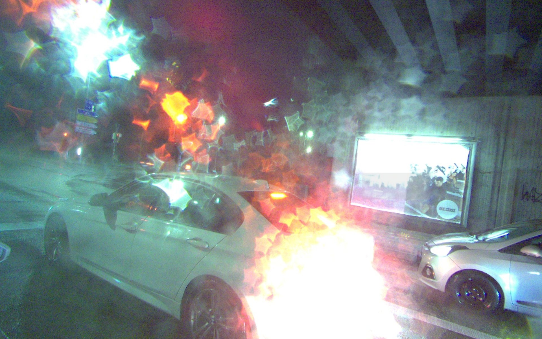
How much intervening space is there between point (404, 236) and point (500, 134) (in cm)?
425

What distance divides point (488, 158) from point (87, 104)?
28.4 m

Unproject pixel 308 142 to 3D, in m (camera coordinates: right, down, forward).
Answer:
(4.61, -4.13, 34.90)

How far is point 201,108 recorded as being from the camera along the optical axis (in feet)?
202

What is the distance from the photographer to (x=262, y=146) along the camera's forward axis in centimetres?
2958

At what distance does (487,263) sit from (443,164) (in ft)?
20.9

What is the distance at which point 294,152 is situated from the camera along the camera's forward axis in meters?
36.2

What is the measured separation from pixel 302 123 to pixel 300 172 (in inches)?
820

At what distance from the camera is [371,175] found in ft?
34.4

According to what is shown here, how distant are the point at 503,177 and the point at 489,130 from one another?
150cm

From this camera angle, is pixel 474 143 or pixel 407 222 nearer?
pixel 474 143

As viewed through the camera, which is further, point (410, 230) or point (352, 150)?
point (352, 150)

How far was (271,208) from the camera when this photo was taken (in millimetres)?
2985

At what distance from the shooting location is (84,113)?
2427cm

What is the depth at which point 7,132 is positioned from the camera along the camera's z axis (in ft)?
154

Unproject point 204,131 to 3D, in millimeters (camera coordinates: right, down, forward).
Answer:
(-15122, -9856, 62517)

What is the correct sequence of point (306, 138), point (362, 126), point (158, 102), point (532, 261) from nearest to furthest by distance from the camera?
point (532, 261), point (362, 126), point (306, 138), point (158, 102)

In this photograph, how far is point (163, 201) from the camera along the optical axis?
13.0 ft

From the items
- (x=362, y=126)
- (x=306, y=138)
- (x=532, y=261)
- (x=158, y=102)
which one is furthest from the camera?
(x=158, y=102)

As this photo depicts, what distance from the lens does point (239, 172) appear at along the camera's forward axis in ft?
236

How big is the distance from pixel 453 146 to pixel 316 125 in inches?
1102

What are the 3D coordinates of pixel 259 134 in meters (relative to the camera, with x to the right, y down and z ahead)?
(-1.32, -4.17, 28.03)
